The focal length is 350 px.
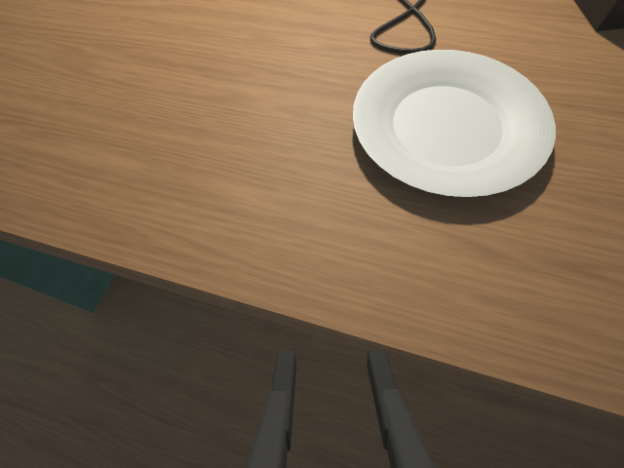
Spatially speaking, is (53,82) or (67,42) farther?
(67,42)

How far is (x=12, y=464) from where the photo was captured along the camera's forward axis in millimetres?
791

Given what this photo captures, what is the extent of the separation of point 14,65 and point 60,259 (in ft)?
1.900

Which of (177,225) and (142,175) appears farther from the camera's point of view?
(142,175)

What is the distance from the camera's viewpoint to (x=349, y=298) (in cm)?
22.3

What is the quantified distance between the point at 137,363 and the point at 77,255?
2.450ft

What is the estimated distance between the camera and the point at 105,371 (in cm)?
87.0

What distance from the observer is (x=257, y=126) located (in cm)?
29.2

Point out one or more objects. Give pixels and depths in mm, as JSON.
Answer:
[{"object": "plate", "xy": [454, 123], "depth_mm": 277}]

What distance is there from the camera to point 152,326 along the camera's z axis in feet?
3.000

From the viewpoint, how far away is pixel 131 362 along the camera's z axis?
2.876ft

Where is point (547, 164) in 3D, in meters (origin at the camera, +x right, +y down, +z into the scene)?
(0.175, -0.052, 0.260)

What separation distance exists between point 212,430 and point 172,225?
0.722 m

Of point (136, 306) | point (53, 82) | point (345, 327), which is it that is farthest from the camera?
point (136, 306)

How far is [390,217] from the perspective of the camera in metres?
0.247

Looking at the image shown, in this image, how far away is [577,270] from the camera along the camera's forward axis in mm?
223

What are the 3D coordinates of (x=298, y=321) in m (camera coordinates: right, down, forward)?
(-0.008, 0.055, 0.219)

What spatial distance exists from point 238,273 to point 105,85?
236mm
